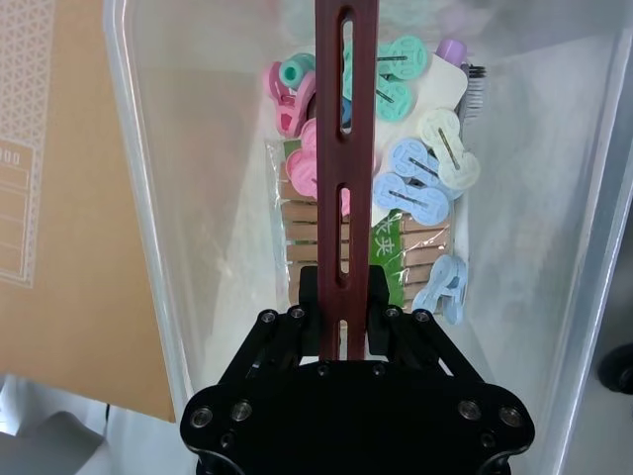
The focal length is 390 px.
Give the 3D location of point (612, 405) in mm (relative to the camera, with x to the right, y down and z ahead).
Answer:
(837, 468, 1078)

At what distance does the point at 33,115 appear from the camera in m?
0.41

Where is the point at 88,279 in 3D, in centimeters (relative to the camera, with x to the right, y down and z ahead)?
(-26.5, 4.9, 45.2)

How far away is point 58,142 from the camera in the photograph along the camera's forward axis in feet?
1.36

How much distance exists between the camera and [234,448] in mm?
100

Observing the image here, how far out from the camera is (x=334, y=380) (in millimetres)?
120

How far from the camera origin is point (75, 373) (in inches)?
19.05

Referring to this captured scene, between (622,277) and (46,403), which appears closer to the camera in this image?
(46,403)

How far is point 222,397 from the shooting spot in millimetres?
114

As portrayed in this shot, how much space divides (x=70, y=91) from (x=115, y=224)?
0.473ft

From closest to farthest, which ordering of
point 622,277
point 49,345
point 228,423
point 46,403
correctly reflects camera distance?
point 228,423
point 49,345
point 46,403
point 622,277

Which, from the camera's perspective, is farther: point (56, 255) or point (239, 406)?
point (56, 255)

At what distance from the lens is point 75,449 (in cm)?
49.7

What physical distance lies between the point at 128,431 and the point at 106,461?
5.94 inches

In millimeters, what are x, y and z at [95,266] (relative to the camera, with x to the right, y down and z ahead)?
(-254, 33, 447)

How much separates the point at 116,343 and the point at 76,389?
0.09m

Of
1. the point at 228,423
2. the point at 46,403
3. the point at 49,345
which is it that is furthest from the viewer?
the point at 46,403

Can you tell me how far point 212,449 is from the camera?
0.329 ft

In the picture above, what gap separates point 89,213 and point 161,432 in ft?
1.70

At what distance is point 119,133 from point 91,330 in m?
0.24

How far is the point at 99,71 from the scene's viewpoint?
393 millimetres

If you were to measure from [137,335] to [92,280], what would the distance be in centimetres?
8.4

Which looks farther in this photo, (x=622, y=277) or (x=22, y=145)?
(x=622, y=277)
